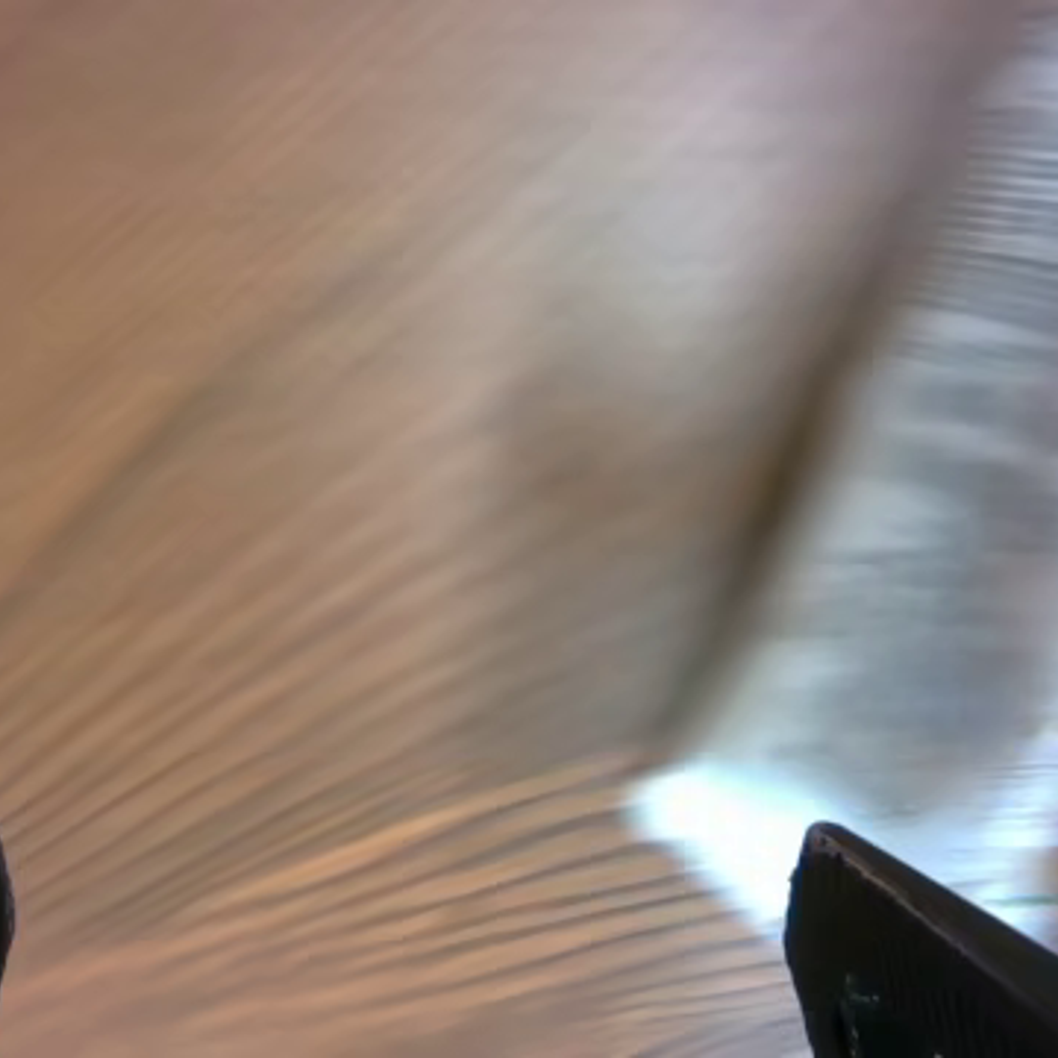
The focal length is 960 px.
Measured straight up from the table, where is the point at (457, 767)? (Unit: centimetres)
~0.0 cm
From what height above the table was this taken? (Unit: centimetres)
~19.7 cm
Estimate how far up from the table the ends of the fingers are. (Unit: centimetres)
~11.9 cm
